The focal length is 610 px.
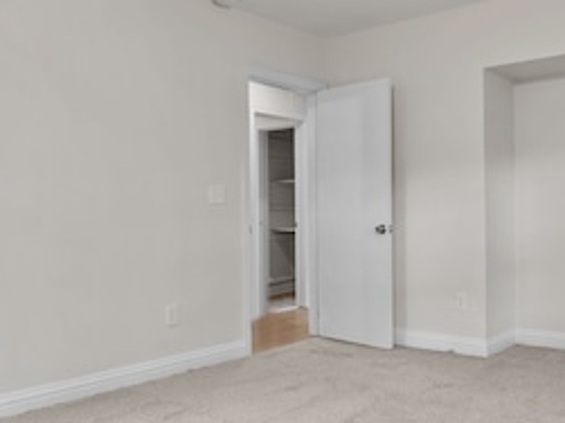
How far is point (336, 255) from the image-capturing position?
4816 mm

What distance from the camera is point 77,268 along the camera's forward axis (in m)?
3.52

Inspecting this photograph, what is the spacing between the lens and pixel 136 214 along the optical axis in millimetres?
3771

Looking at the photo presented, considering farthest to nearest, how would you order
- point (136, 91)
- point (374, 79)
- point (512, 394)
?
1. point (374, 79)
2. point (136, 91)
3. point (512, 394)

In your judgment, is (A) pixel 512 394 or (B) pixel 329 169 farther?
(B) pixel 329 169

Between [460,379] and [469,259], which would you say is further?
[469,259]

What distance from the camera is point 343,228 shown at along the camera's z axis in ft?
15.6

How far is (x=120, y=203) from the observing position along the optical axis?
370 centimetres

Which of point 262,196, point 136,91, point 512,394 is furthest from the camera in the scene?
point 262,196

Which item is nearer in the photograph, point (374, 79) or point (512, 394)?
point (512, 394)

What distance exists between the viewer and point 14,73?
331cm

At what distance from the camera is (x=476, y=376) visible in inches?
138

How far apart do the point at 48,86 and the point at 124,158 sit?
0.55 metres

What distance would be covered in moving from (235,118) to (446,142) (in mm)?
1496

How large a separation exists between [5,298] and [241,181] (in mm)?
1651

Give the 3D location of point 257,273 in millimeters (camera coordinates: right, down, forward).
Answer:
(-216, 660, 6567)

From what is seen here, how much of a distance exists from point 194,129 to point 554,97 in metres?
2.54

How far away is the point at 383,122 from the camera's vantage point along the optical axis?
14.6 ft

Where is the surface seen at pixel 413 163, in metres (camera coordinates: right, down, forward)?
(0.99, -0.36, 4.47)

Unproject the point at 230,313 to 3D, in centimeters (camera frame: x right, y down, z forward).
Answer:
(-32, 70, 423)

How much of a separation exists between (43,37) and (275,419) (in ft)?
7.52

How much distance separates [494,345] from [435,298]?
1.73ft

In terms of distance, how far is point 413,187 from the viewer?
447 centimetres
